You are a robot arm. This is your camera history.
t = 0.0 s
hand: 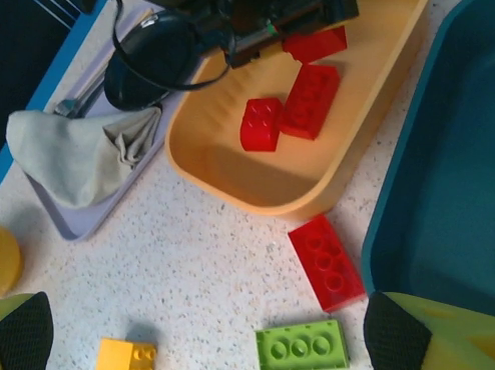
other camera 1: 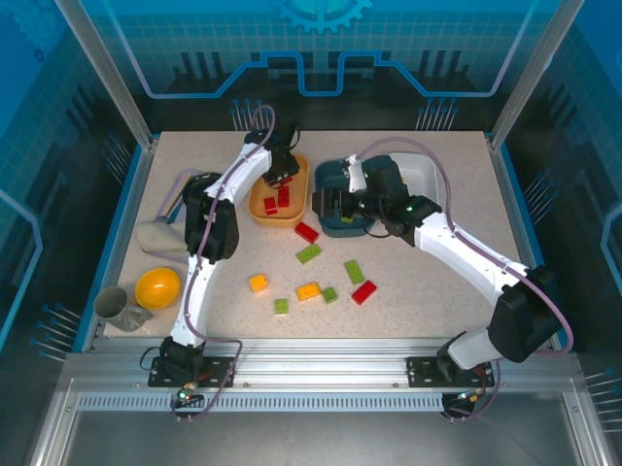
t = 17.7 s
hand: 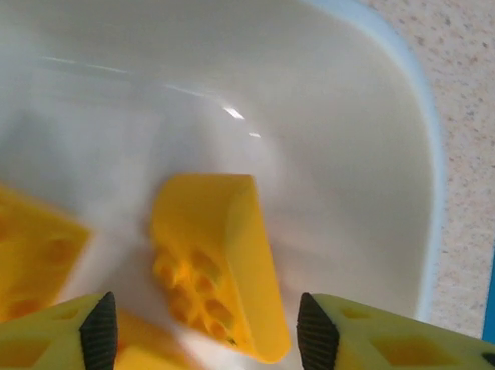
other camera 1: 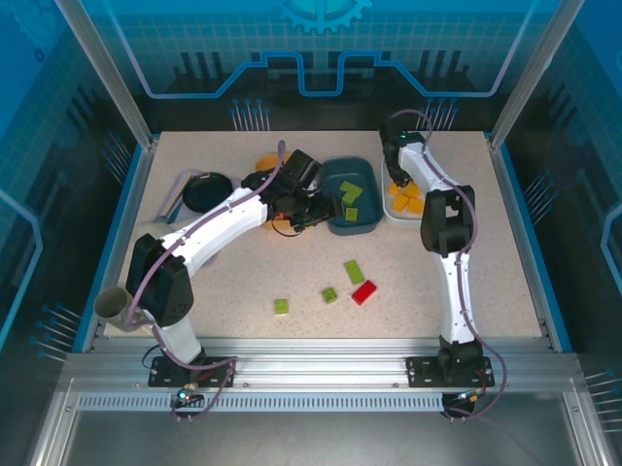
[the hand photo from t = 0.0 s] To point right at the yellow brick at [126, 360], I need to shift 66 mm left and 220 mm down.
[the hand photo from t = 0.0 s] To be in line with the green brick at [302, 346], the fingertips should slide 71 mm right.
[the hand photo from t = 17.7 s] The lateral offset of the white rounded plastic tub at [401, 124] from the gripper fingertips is 52 mm right.
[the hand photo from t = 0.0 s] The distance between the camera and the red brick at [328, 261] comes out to 286 mm.
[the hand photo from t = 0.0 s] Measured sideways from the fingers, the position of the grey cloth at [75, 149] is 166 mm left.
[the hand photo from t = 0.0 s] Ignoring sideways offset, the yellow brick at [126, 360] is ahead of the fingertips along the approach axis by 155 mm.
